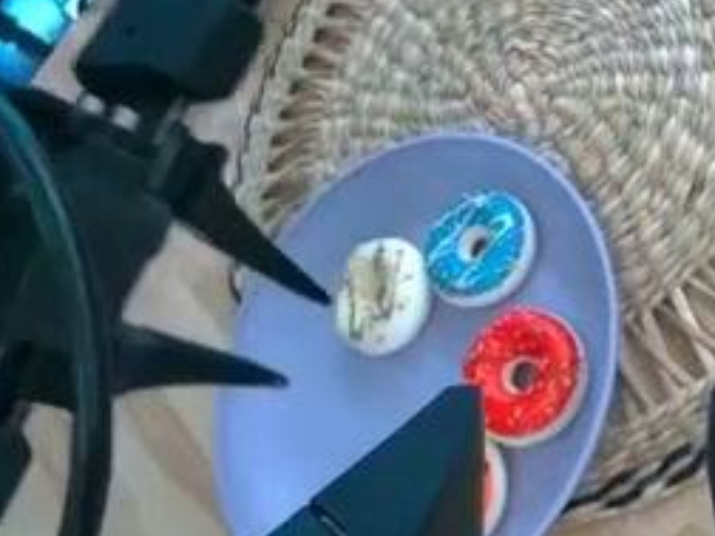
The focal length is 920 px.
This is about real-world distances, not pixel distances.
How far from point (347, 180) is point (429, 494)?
359mm

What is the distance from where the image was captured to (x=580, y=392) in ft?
1.048

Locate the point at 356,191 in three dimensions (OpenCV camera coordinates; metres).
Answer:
(0.001, -0.035, 0.427)

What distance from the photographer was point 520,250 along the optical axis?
0.356 meters

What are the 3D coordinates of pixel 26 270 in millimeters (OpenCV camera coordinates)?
(-93, 1, 286)

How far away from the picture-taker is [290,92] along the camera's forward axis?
52.4cm

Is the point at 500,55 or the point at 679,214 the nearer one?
the point at 679,214

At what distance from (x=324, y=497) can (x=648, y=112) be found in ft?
1.046

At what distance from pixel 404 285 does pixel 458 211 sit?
0.124 ft

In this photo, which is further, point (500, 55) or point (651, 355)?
point (500, 55)

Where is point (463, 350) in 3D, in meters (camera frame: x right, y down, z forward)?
(0.044, 0.034, 0.374)

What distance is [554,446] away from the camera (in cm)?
32.2

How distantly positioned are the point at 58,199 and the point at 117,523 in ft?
0.901

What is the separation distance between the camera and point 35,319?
0.964 feet

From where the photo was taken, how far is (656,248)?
1.108 ft

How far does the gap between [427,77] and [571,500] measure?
0.224 meters

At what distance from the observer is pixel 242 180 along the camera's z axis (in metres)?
0.524

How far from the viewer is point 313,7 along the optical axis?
0.539m

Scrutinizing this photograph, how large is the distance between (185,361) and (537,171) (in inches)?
5.98

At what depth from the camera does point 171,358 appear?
13.67 inches
